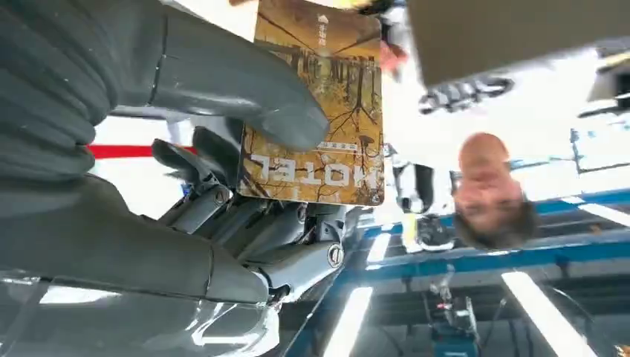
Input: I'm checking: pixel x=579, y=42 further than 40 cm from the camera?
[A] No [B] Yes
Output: [A]
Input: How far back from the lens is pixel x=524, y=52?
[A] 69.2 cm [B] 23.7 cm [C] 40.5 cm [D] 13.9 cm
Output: [B]
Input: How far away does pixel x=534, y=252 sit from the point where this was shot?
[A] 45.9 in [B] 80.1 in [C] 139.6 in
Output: [C]
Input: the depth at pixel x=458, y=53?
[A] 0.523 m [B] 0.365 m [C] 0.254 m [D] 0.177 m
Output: [C]
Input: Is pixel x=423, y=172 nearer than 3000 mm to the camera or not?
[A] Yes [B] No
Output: [A]
